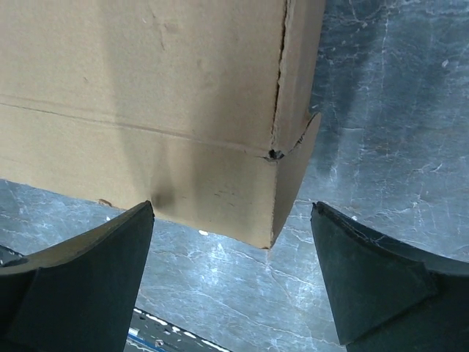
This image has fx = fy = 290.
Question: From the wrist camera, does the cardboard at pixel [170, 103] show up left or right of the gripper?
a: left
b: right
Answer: a

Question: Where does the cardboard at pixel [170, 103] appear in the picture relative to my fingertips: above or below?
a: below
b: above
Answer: b

